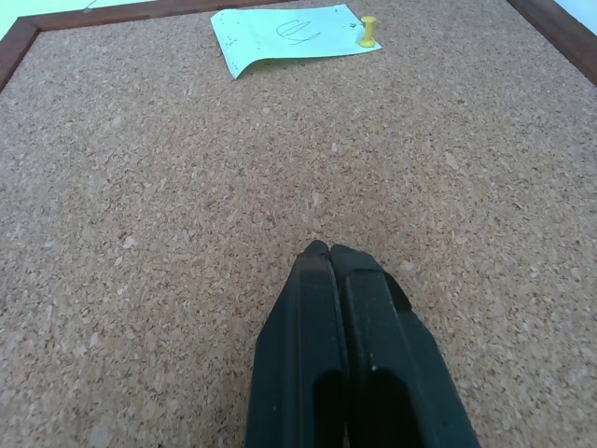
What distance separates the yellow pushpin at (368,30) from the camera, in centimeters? 17.1
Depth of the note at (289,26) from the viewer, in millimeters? 187
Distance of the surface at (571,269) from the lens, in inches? 3.9
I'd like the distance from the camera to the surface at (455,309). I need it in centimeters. 9.4
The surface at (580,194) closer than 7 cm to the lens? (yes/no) no
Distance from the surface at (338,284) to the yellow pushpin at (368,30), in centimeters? 14.1
